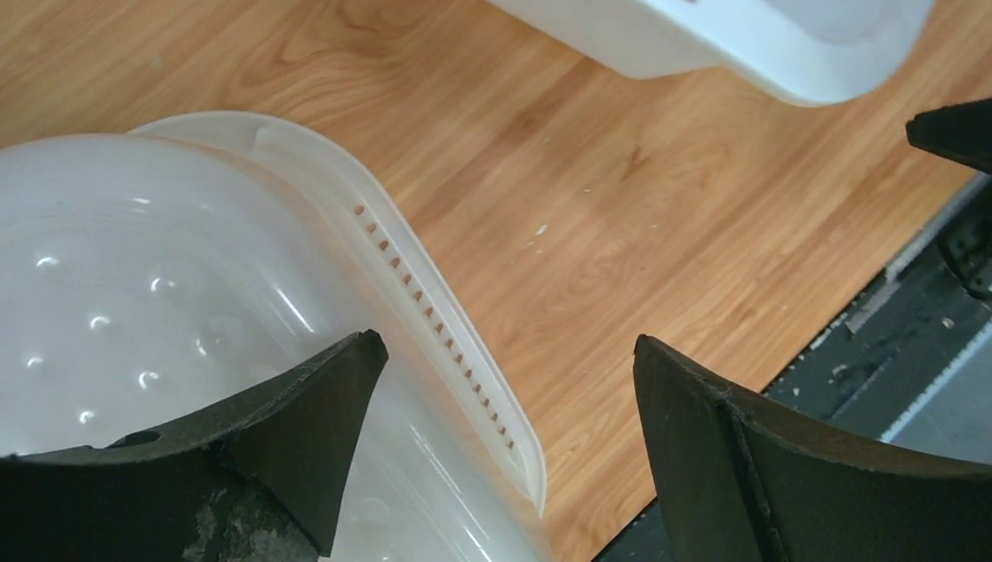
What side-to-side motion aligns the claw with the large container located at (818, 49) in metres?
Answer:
0.109 right
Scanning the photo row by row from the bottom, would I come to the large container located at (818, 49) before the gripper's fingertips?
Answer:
No
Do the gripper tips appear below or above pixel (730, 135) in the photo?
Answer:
Below
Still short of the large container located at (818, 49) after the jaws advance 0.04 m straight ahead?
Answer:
Yes
